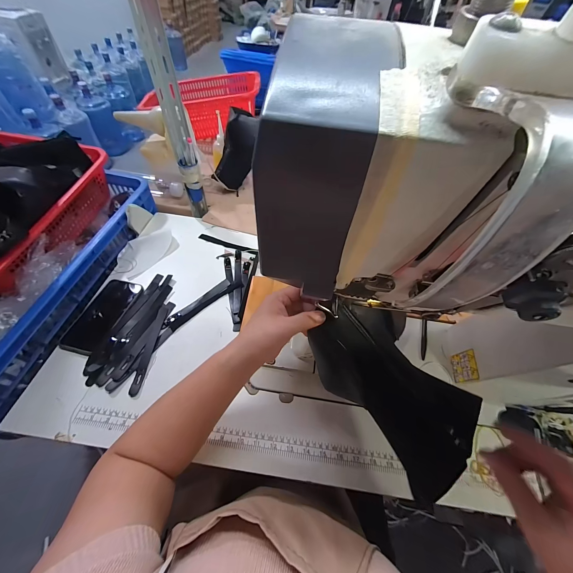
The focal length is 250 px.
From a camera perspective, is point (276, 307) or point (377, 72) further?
point (276, 307)

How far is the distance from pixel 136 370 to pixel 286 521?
32.6cm

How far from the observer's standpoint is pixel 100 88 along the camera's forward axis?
193.9 cm

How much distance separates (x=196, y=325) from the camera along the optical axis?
49.0 cm

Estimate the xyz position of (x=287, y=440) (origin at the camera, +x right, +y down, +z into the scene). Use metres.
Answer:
(0.002, 0.239, 0.388)

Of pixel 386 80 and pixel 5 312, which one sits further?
pixel 5 312

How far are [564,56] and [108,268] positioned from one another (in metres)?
0.70

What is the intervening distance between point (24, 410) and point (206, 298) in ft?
1.05

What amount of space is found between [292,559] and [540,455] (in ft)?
0.73

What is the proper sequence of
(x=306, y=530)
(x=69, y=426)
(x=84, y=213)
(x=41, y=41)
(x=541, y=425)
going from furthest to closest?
(x=41, y=41), (x=84, y=213), (x=541, y=425), (x=69, y=426), (x=306, y=530)

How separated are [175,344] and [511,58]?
50.5cm

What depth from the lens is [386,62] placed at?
101 mm

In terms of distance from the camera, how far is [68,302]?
49.4 centimetres

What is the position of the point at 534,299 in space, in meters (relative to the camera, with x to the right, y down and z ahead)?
(0.117, 0.006, 0.117)

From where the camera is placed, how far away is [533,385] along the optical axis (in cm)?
37.5

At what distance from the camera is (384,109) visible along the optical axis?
95 mm

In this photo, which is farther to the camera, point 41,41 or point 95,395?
point 41,41

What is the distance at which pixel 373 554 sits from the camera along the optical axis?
0.25 metres

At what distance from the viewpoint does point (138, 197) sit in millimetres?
613

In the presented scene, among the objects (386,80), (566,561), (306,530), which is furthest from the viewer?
(306,530)

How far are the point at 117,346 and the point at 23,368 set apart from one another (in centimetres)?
16.0

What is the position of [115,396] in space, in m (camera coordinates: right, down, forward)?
(-0.276, 0.178, 0.403)

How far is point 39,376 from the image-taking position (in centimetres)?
41.5
